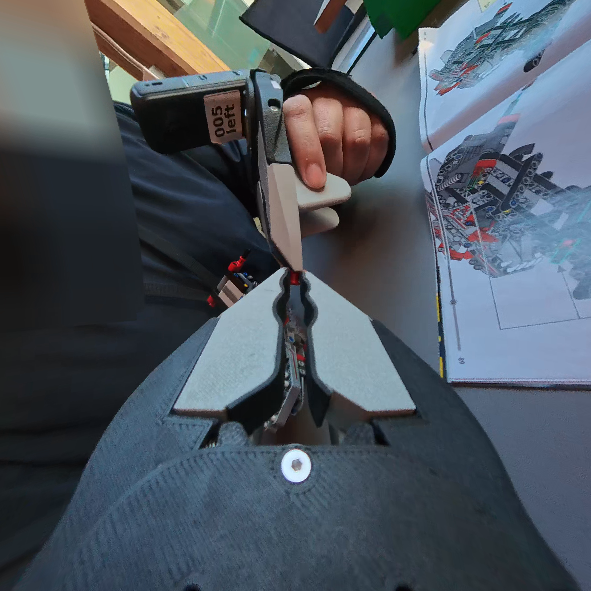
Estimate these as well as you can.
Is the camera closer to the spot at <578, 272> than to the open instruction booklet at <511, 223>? Yes
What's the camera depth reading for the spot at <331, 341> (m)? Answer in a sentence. The depth of the spot at <331, 341> is 0.086 m.
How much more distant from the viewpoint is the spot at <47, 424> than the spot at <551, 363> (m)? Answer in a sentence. The range offset of the spot at <47, 424> beyond the spot at <551, 363> is 0.101 m.
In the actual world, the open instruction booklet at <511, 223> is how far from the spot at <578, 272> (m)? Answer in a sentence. The actual distance between the open instruction booklet at <511, 223> and the spot at <578, 272> is close to 0.043 m.
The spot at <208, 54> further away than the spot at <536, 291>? Yes
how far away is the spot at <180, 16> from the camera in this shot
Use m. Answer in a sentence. In this image, the depth of the spot at <180, 16> is roughly 3.130 m.
